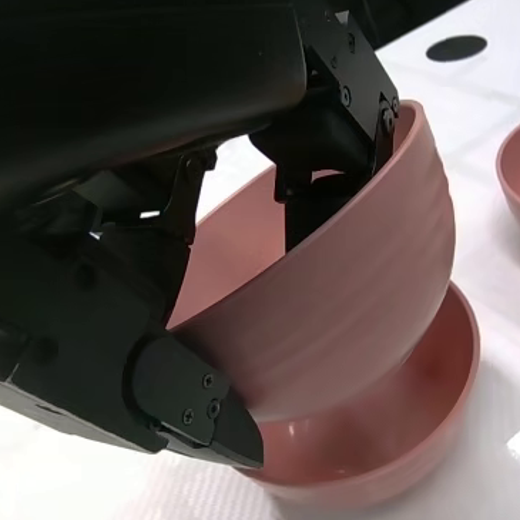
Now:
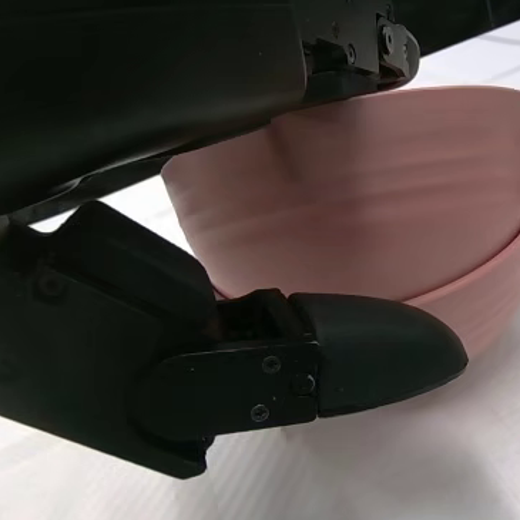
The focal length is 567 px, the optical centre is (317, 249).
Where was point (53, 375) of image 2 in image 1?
on the gripper
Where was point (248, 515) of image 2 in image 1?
out of view
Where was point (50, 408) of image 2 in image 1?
on the gripper
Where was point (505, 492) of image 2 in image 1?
out of view
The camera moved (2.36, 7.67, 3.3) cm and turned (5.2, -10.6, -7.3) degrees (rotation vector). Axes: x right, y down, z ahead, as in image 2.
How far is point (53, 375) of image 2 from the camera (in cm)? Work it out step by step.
In image 1: it moves with the camera, so can't triangulate
Depth by eye: about 8.7 cm
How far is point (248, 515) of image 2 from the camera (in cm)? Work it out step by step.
In image 1: out of view, so can't triangulate
Depth by eye: about 17.3 cm
